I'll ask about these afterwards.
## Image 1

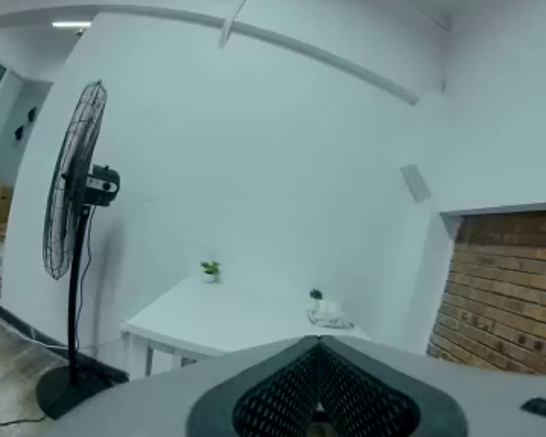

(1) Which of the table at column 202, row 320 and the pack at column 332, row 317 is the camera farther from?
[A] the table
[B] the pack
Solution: [B]
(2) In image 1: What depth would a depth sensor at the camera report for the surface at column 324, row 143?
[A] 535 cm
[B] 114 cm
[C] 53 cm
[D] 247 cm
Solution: [B]
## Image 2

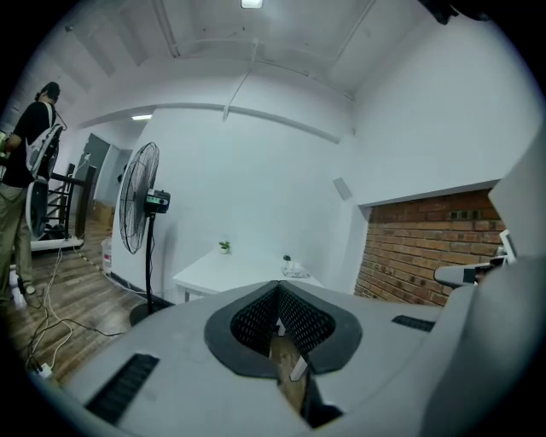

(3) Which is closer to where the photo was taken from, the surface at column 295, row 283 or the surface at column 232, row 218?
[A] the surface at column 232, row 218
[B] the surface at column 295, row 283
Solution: [B]
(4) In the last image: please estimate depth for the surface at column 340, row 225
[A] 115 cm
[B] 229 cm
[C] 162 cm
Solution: [A]
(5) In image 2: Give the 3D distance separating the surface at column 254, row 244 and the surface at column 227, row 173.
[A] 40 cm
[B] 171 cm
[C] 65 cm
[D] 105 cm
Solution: [C]
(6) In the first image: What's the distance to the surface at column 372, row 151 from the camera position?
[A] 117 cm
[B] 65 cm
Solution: [A]
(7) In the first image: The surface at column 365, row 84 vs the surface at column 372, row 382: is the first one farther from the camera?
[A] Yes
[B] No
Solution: [A]
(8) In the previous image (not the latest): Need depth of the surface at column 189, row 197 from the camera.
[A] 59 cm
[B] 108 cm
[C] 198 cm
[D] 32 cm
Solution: [B]
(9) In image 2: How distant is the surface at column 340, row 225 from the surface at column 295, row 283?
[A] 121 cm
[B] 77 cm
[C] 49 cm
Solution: [A]
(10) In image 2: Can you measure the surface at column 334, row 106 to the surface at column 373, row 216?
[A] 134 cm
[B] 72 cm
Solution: [A]
